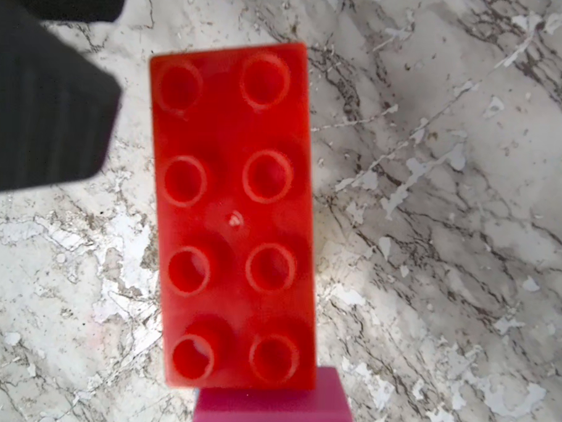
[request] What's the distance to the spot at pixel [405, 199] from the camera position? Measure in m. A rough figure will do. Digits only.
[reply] 0.19
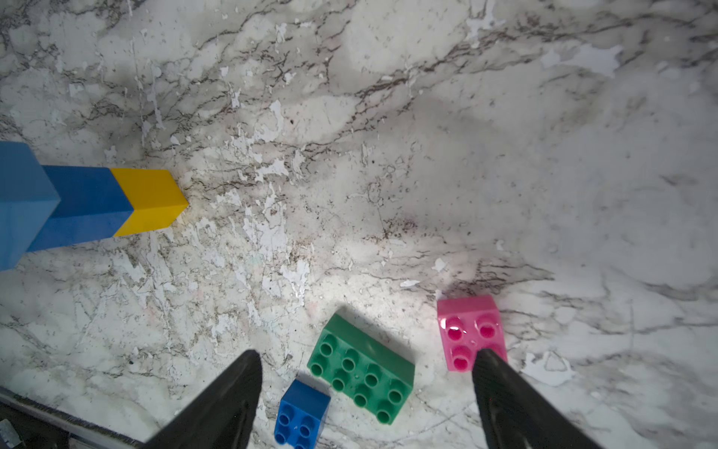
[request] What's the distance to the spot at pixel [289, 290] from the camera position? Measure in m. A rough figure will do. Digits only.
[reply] 0.18
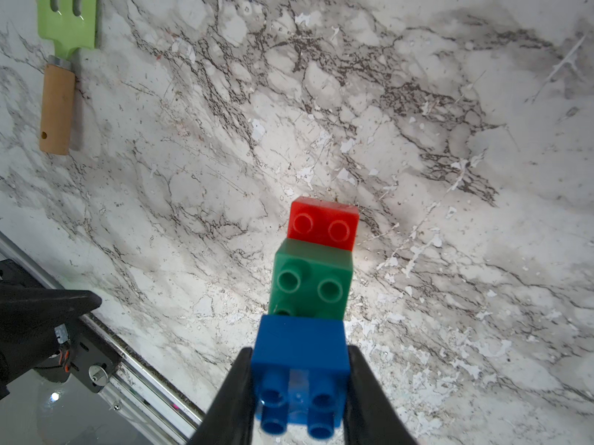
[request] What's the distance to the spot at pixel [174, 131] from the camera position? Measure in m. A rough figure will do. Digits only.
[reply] 0.24
